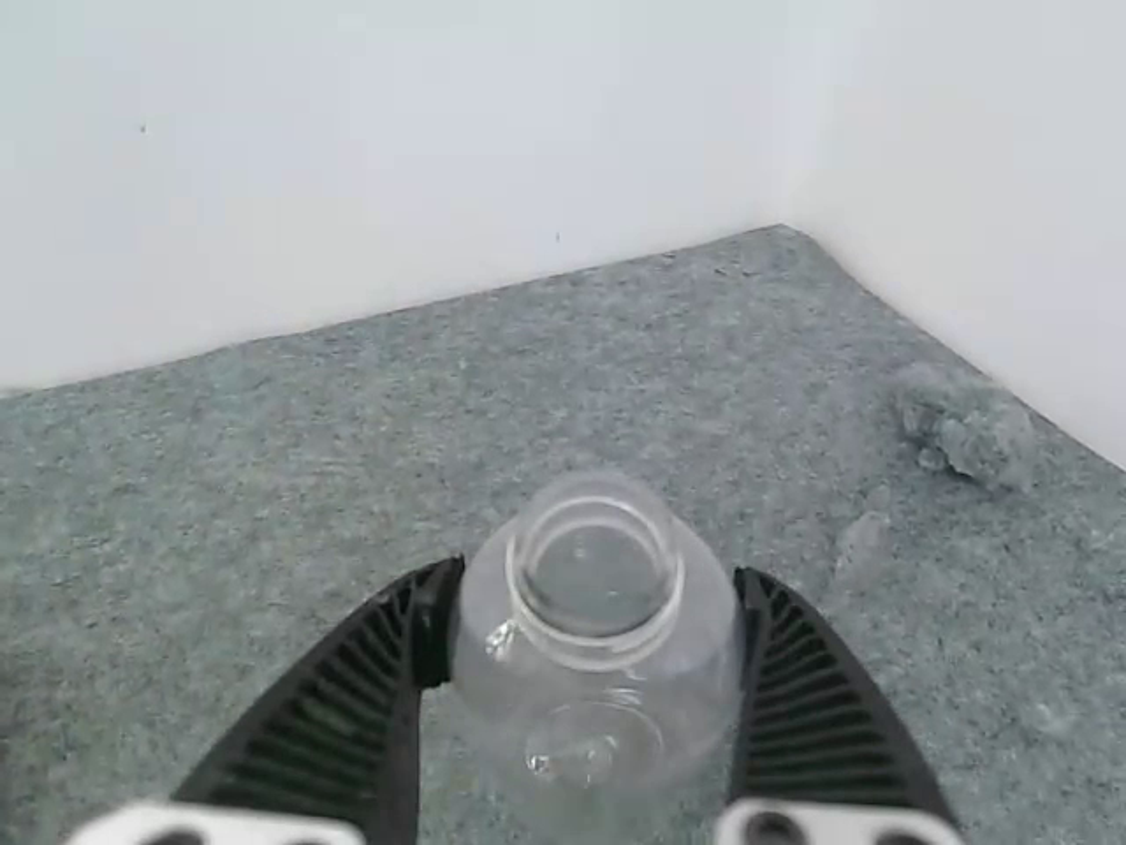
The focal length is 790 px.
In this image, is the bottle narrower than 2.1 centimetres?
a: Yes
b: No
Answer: b
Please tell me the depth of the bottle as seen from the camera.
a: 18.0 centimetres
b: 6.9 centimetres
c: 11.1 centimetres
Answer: c
